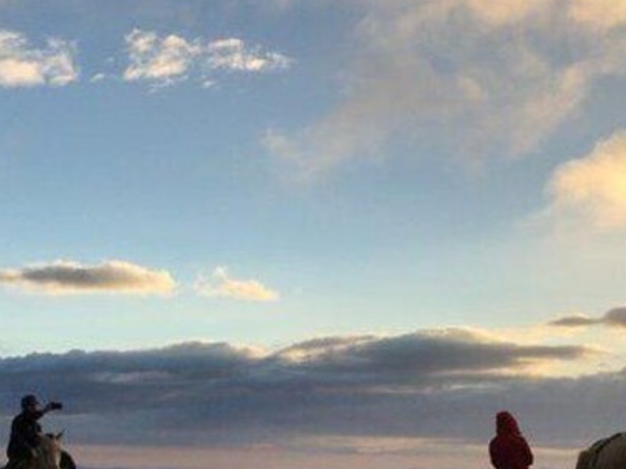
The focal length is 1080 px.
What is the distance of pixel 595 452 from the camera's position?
69.5 feet

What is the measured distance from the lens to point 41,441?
25552 millimetres

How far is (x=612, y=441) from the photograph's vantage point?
2106 cm

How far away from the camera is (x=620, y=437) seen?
21158 mm

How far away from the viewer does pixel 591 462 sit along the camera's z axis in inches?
833

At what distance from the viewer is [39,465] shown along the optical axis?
2555cm

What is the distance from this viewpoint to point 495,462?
82.5 feet
